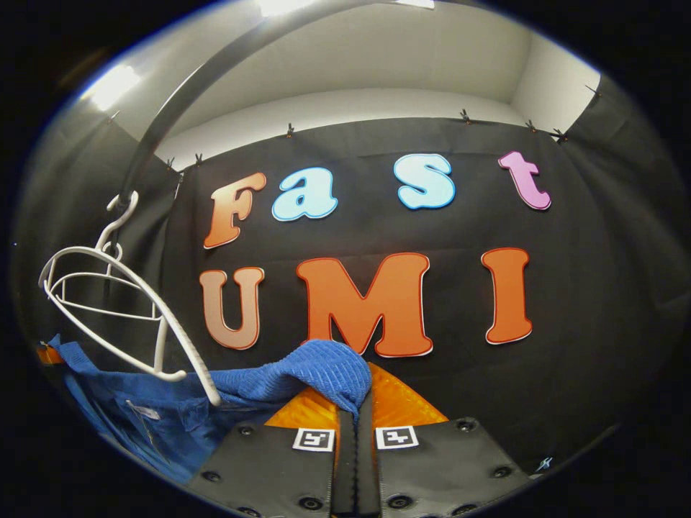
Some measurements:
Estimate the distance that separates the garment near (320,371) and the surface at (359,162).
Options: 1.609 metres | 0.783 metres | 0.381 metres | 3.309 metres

0.783 metres

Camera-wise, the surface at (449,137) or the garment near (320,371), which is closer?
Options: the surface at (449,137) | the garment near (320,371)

the garment near (320,371)

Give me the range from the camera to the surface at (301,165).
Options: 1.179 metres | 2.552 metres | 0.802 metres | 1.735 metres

0.802 metres

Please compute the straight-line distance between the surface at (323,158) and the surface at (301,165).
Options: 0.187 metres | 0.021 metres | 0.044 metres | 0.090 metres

0.090 metres

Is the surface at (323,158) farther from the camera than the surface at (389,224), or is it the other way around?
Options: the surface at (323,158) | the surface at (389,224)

the surface at (323,158)

